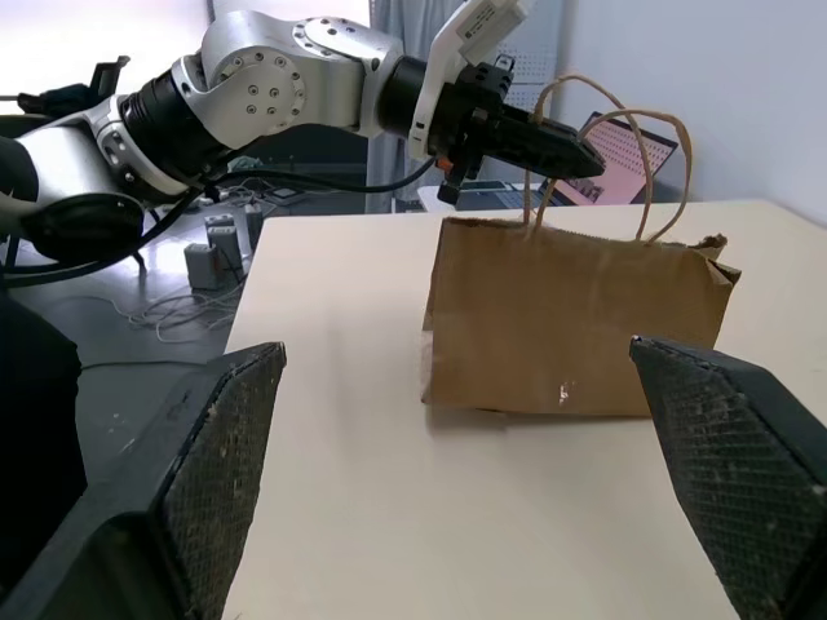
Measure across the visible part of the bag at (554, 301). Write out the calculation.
Physical size ≈ 19.8 cm
Opposite edges: (427, 299), (726, 304)
Size in the image = √((726 - 427)² + (304 - 299)²) = 299 px
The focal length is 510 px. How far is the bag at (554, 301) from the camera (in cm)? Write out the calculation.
Depth = focal length · physical size / size in the image = 510 · 19.8 / 299 = 33.8 cm
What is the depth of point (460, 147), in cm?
30.3
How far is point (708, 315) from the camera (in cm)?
33.4
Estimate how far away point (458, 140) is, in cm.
30.0
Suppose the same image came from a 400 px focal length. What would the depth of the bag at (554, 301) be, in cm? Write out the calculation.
Depth = focal length · physical size / size in the image = 400 · 19.8 / 299 = 26.5 cm
